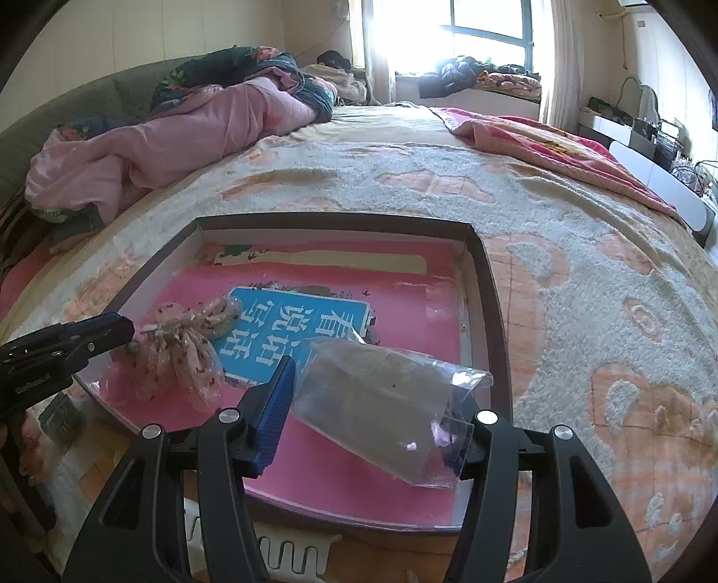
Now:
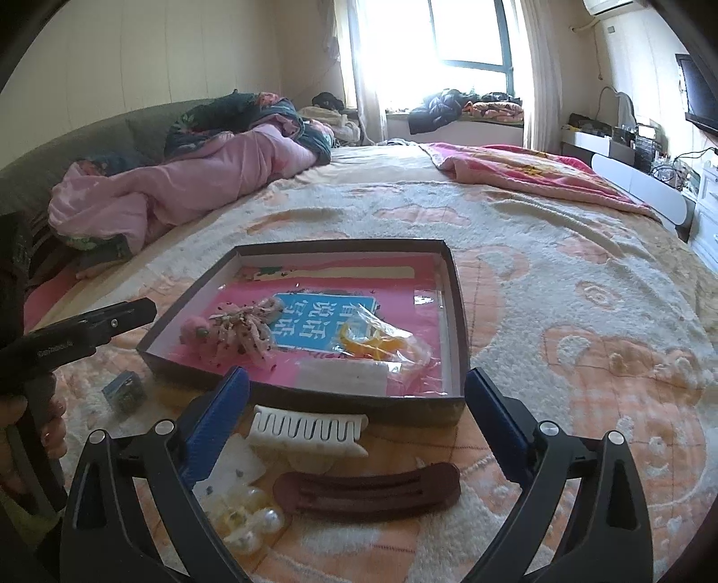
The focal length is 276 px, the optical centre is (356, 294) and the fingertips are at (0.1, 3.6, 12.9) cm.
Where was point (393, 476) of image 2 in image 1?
out of view
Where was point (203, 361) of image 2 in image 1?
[134, 390]
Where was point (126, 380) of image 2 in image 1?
[60, 406]
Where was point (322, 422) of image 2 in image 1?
[270, 542]
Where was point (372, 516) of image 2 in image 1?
out of view
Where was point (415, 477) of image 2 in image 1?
out of view
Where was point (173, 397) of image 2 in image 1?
[106, 437]
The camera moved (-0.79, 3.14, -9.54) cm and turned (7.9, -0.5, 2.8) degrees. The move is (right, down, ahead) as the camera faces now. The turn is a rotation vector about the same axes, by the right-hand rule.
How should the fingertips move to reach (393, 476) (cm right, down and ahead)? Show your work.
Match in image 1: out of view, so can't triangulate
Estimated depth ≈ 13.7 cm
Right of the camera ≈ 2.2 cm
Down from the camera ≈ 10.8 cm
From the fingertips = (right, down, depth) - fingertips = (2.2, 10.8, 13.7) - (0.1, 3.6, 12.9) = (2.1, 7.2, 0.8) cm
Between the fingers? no
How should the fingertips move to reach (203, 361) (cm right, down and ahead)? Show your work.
Match in image 1: (134, 390)
Lens distortion: too large to triangulate
Estimated depth ≈ 23.0 cm
Right of the camera ≈ -14.6 cm
Down from the camera ≈ 6.4 cm
From the fingertips = (right, down, depth) - fingertips = (-14.6, 6.4, 23.0) - (0.1, 3.6, 12.9) = (-14.7, 2.8, 10.1) cm
Between the fingers? no
